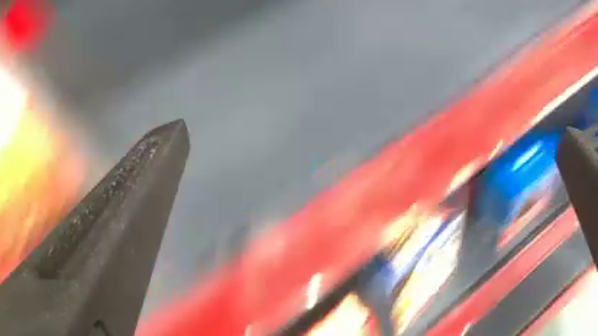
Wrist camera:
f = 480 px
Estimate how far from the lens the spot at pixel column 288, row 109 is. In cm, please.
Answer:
25.9 cm
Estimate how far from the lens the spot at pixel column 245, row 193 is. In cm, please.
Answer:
23.0 cm
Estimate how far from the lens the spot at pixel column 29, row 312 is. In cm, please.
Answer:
7.4 cm
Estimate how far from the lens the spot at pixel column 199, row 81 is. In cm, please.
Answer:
28.4 cm
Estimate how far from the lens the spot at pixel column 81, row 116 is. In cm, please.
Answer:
27.6 cm
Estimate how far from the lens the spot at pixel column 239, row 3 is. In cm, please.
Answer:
32.7 cm
